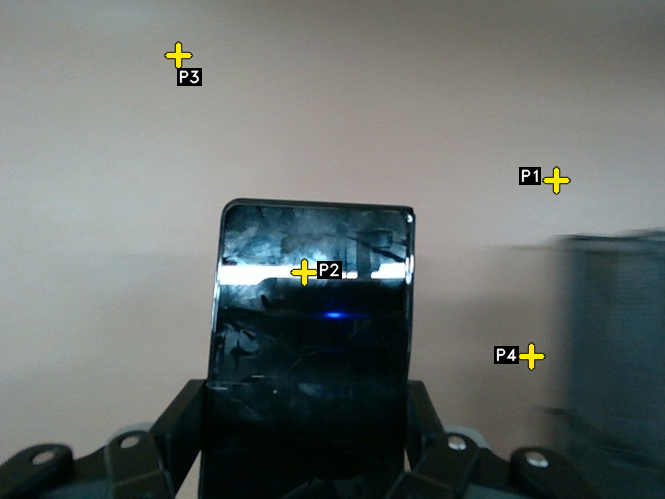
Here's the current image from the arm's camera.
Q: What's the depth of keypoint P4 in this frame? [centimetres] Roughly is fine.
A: 31 centimeters
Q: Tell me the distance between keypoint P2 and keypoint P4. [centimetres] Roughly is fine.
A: 24 centimeters
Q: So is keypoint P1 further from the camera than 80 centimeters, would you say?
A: no
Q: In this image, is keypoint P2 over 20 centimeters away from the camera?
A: no
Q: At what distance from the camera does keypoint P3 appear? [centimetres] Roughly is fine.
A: 28 centimeters
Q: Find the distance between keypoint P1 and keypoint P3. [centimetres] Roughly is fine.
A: 30 centimeters
